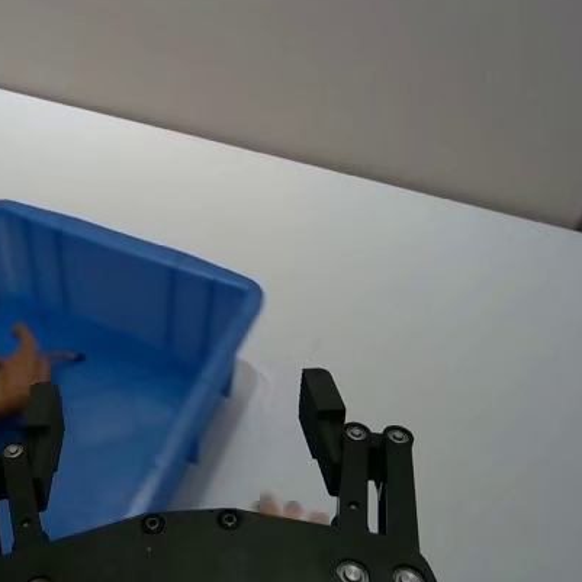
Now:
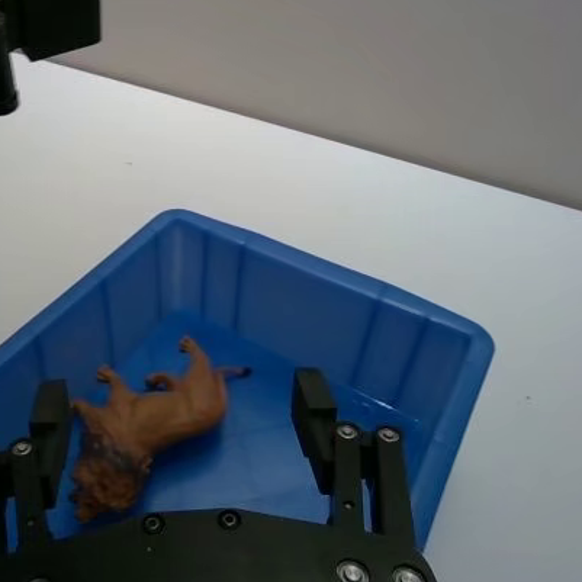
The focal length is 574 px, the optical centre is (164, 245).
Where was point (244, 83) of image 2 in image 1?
[91, 80]
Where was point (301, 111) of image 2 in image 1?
[144, 105]
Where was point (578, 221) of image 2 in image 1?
[376, 192]
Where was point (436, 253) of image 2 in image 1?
[255, 227]
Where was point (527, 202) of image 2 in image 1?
[337, 178]
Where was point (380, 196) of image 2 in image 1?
[212, 180]
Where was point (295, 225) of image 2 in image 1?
[132, 211]
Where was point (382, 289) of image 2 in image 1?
[179, 258]
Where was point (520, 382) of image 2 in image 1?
[315, 332]
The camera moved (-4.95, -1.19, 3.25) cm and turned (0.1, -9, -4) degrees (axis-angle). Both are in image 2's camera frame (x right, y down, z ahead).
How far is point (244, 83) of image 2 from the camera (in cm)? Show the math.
Match in image 1: (91, 80)
Lens distortion: small
With the camera's turn undone = (91, 80) rotated by (-0.1, 9, 4) degrees = (193, 81)
Shift in x = 193 − 244 = -51 px
Pixels from centre = 193 − 164 = 29 px
Depth = (focal length × move right − pixels from centre × move ahead) ÷ shift = (574 × (-4.95) − 29 × 3.25) ÷ (-51) = (-2841.3 − 94.25) ÷ (-51) = -2935.55 ÷ (-51) = 57.6 cm
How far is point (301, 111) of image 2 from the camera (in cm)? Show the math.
Match in image 1: (144, 105)
Lens distortion: small
With the camera's turn undone = (144, 105) rotated by (-0.1, 9, 4) degrees = (244, 107)
Shift in x = 244 − 301 = -57 px
Pixels from centre = 244 − 164 = 80 px
Depth = (focal length × move right − pixels from centre × move ahead) ÷ shift = (574 × (-4.95) − 80 × 3.25) ÷ (-57) = (-2841.3 − 260) ÷ (-57) = -3101.3 ÷ (-57) = 54.4 cm
